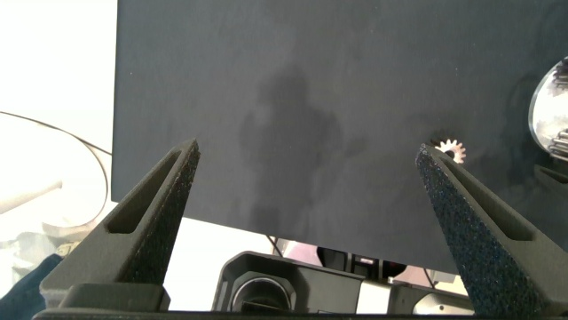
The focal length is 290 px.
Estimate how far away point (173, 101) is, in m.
0.370
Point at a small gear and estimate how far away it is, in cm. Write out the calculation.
Position in the image: (458, 150)
Endpoints: (442, 141), (464, 156)
Size in the image = √((464 - 442)² + (156 - 141)²) = 27 px
Physical size ≈ 3.3 cm
Depth = focal length · physical size / size in the image = 290 · 3.3 / 27 = 35.4 cm
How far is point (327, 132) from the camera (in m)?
0.373
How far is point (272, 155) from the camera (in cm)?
38.5
